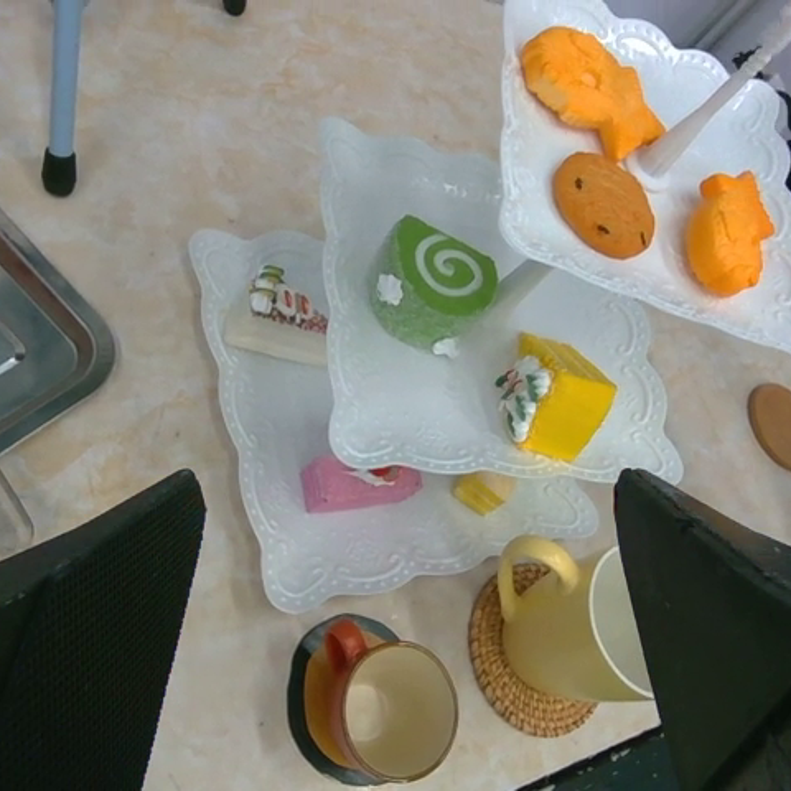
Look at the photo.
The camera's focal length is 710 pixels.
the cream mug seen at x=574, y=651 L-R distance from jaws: 8.7 centimeters right
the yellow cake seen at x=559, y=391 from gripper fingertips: 19.0 centimeters
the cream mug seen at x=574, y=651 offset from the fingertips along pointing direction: 5.7 centimeters
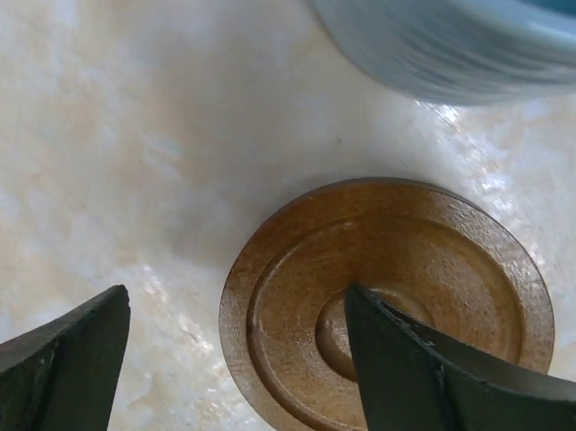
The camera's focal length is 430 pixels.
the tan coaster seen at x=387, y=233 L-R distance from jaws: 4.8 centimeters right
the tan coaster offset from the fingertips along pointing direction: 0.9 centimeters
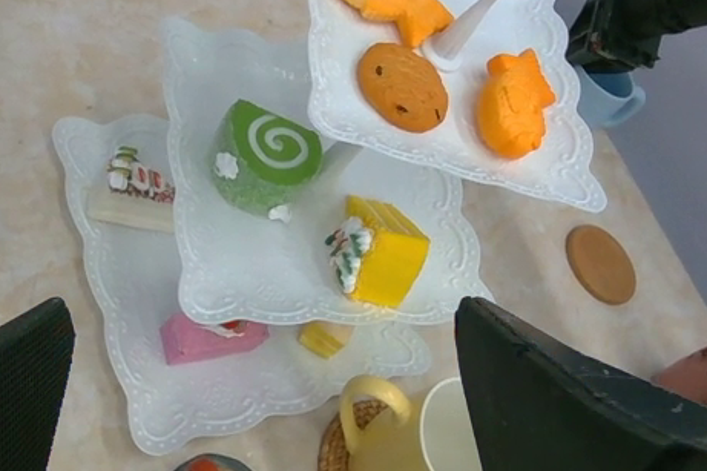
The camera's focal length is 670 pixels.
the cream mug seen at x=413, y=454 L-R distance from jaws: 8.6 centimeters right
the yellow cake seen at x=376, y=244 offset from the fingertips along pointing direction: 13.5 centimeters
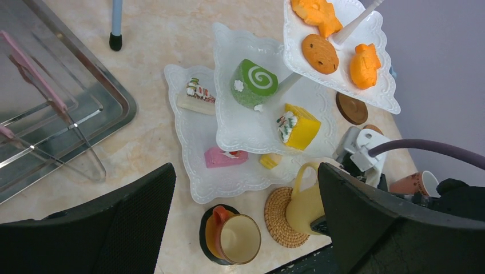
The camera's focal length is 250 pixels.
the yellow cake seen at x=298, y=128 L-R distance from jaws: 6.5 centimeters right
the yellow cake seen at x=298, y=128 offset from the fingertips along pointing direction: 12.8 centimeters
